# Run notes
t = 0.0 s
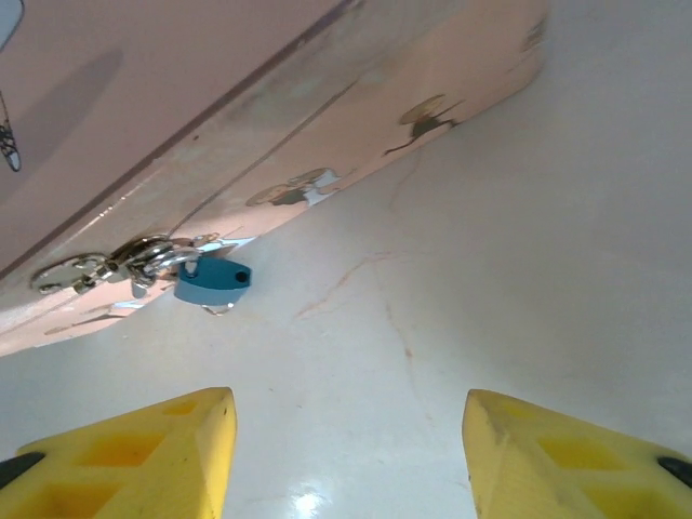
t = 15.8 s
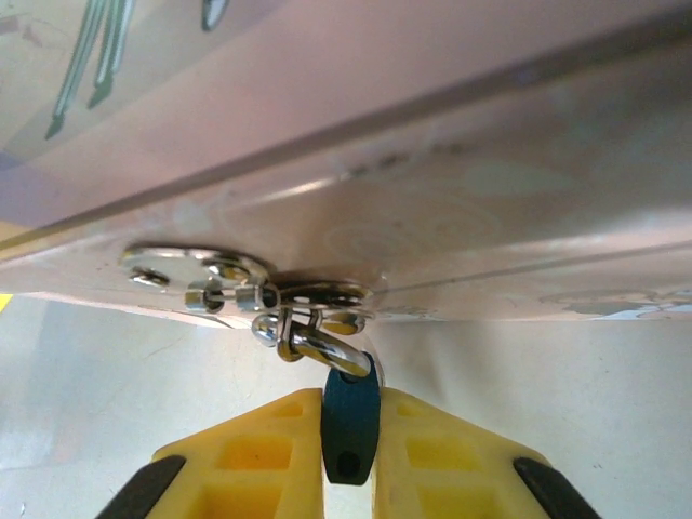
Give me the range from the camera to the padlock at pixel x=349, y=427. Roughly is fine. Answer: Depth: 8 cm.
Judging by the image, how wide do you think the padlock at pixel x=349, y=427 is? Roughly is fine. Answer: I'd put it at 1 cm.
